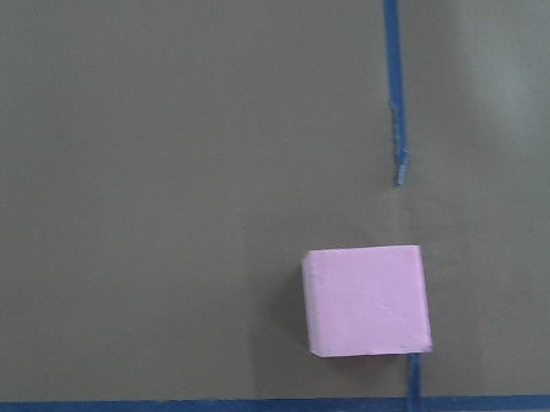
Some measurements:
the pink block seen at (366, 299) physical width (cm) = 6.7
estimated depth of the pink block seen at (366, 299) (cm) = 32.0
